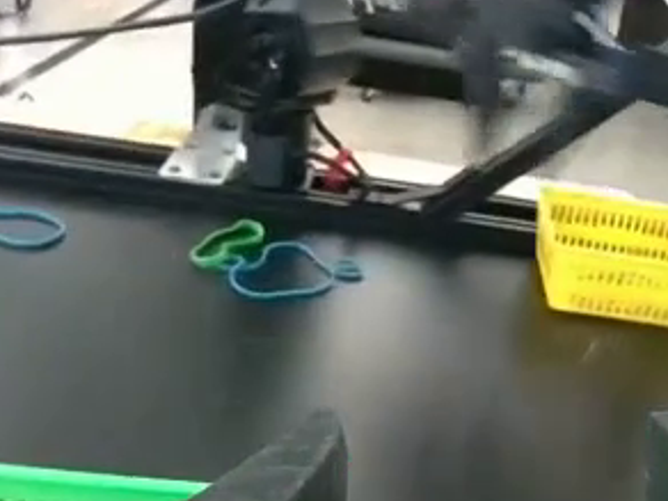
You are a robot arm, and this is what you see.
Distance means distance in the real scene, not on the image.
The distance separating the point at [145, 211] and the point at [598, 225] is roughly 360 mm.
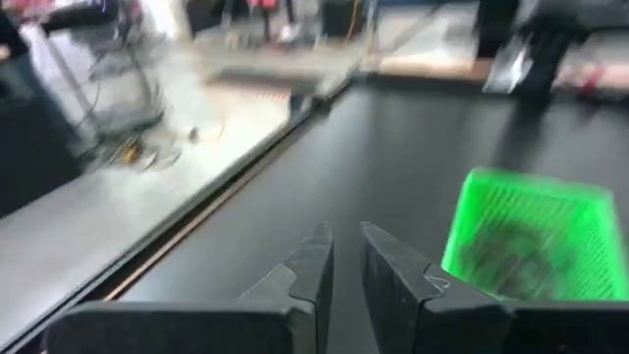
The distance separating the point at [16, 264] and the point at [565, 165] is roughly 2215 mm.
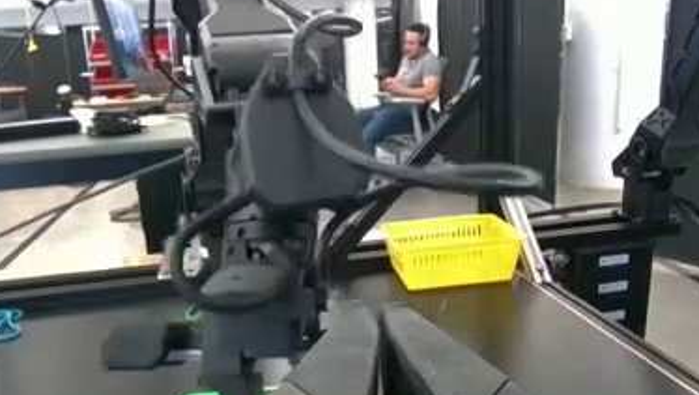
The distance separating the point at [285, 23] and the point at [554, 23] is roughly 3549 mm.
